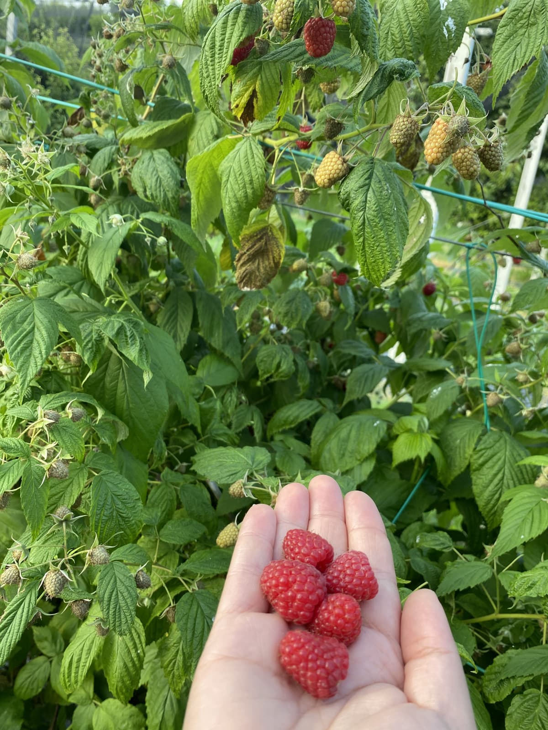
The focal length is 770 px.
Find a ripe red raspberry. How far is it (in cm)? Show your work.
Position in the image: (314, 662)
Edges: (283, 638), (340, 681)
Size in pixels = sqrt((340 - 283)^2 + (681 - 638)^2) = 71 px
Physical size: about 2.2 cm
Distance from the camera = focal length * physical size / size in pixels = 770 * 2.2 / 71 = 23.9 cm
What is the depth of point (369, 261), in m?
0.254
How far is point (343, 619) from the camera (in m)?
0.247
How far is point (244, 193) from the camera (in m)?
0.285
